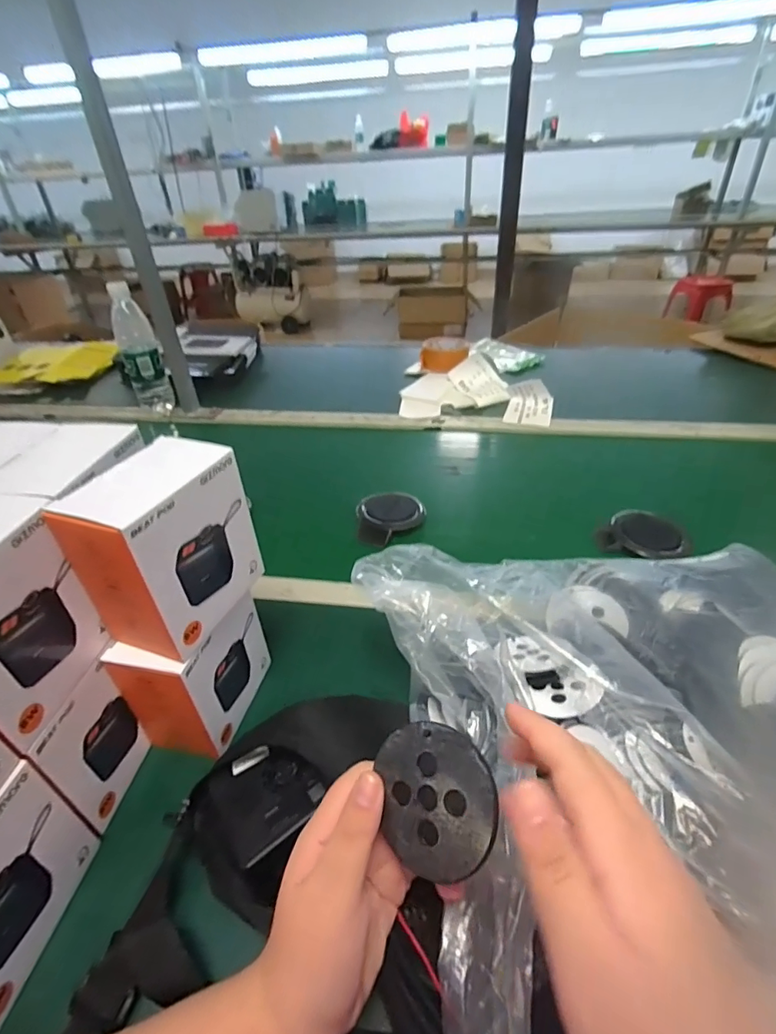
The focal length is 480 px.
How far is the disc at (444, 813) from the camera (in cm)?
21.3
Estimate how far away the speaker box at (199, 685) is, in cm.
38.5
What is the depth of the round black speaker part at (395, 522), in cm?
61.5
